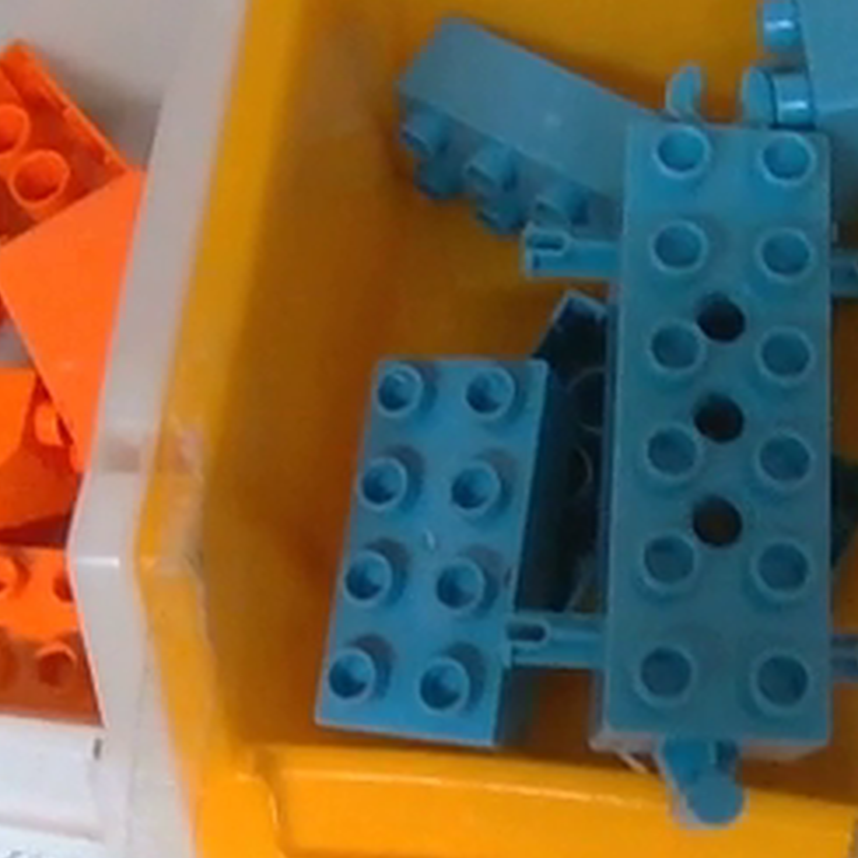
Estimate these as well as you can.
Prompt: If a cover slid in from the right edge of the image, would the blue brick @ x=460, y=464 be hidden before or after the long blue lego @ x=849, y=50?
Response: After.

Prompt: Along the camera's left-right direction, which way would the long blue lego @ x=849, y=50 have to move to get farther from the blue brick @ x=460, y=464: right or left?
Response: Right.

